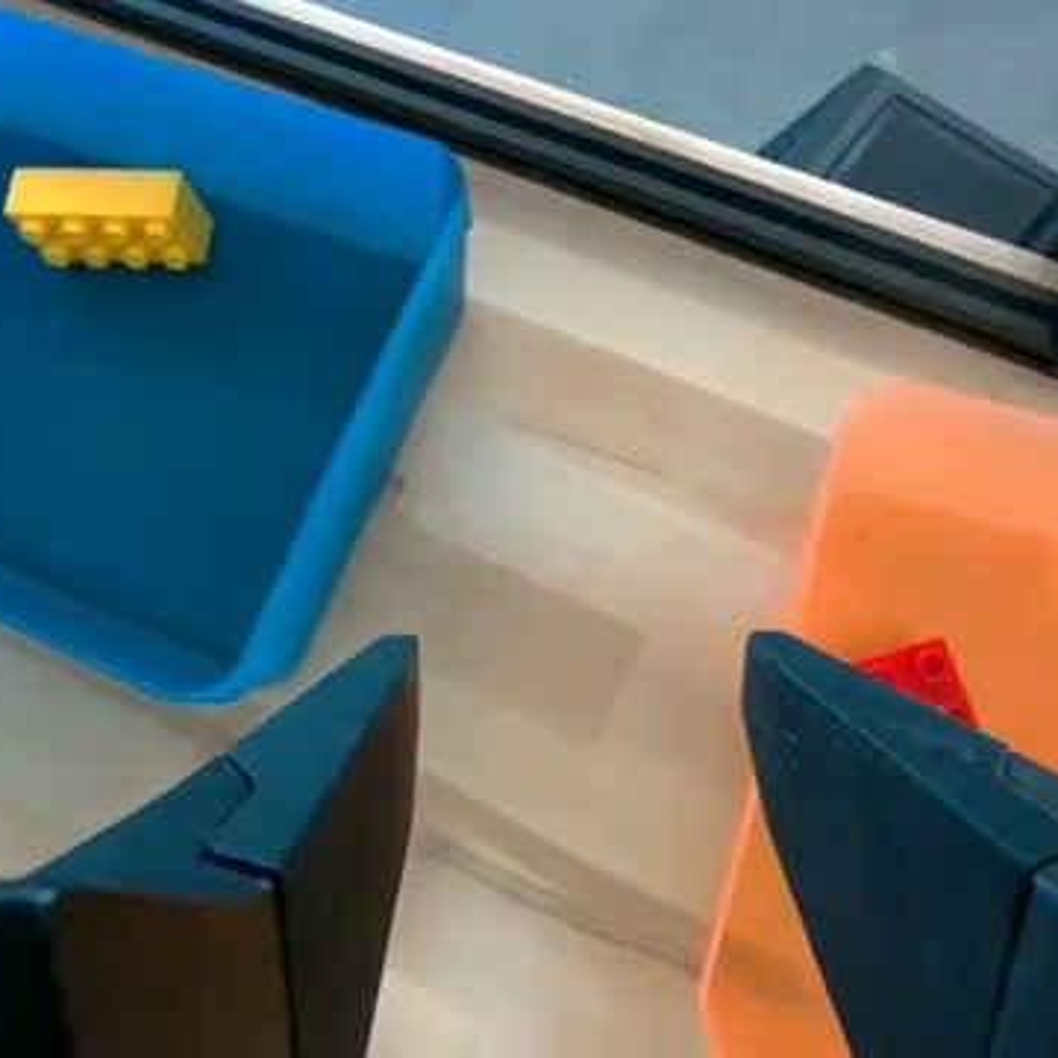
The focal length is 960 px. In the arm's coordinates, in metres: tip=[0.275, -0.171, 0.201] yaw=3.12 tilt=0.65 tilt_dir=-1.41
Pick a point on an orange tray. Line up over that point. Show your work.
Orange tray: at (1050, 636)
Spot straight below the gripper: (637, 761)
Error right in the image ≈ 0.134 m
Error up in the image ≈ 0.039 m
Image right, in the arm's axes = (cos(yaw), sin(yaw)) = (cos(3.12), sin(3.12)) = (-1.000, 0.022)
Image up, in the arm's axes = (-sin(yaw), cos(yaw)) = (-0.022, -1.000)
Move = error right * image right + error up * image up = 0.134 * (-1.000, 0.022) + 0.039 * (-0.022, -1.000) = (-0.135, -0.036) m
New position = tip + move = (0.275, -0.171) + (-0.135, -0.036) = (0.140, -0.207) m
Distance to move = sqrt((-0.135)^2 + (-0.036)^2) = 0.140 m
Lined up already (within 0.02 m)? 0.140 >= 0.02, so no
